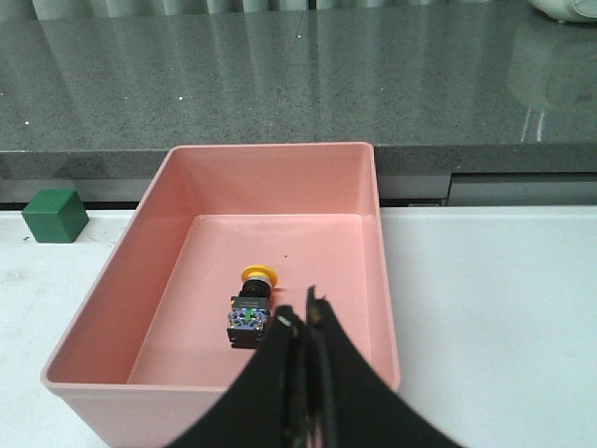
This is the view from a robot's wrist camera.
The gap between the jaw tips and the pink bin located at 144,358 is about 35.9cm.
